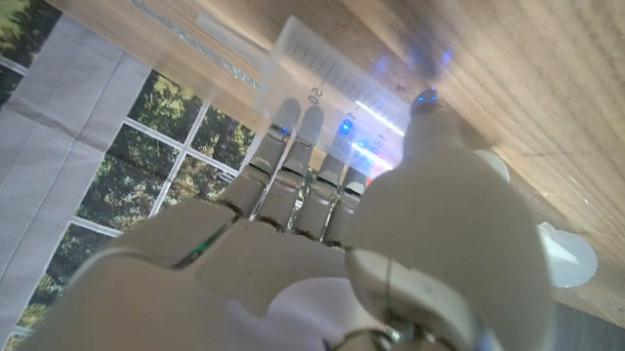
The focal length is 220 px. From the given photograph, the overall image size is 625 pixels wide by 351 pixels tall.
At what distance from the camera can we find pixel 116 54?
1.401ft

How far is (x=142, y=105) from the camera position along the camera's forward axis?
1.452 ft

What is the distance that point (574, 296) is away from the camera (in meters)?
0.472

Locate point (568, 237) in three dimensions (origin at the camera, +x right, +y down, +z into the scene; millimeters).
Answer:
(281, 56, 243)

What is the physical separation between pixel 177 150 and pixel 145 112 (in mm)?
89

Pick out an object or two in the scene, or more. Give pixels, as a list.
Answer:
- graduated barrel (322, 67)

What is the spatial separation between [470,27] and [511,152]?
111 millimetres

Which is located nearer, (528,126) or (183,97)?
(528,126)

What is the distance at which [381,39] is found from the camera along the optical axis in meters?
0.131

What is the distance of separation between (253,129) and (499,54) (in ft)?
1.465

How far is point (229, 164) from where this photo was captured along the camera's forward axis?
50.3 centimetres

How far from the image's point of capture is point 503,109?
13.6 centimetres

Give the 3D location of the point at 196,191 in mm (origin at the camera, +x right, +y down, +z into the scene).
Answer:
(-262, 16, 479)

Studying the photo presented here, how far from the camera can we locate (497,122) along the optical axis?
0.148m

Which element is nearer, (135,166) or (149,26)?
(149,26)

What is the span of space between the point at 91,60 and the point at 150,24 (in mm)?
277

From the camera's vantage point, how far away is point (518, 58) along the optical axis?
10.5 centimetres

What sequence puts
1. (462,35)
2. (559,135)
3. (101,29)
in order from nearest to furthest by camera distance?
(462,35), (559,135), (101,29)
